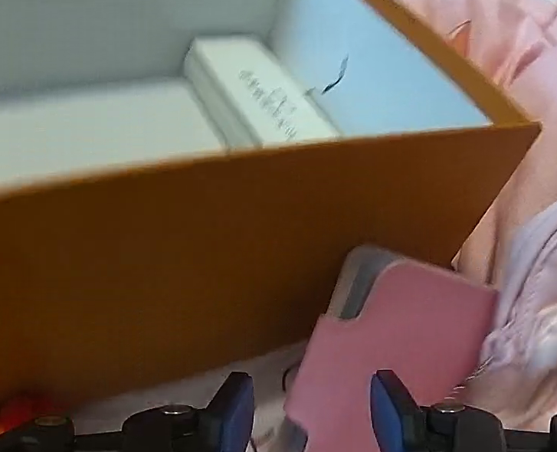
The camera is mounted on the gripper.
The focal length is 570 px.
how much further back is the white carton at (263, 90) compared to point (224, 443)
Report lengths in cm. Approximately 23.1 cm
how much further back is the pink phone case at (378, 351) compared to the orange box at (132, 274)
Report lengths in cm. Approximately 2.9 cm
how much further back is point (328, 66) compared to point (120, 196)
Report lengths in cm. Approximately 19.5 cm
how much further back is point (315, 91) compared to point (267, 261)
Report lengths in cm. Approximately 15.5 cm
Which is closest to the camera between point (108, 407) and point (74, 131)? Point (108, 407)
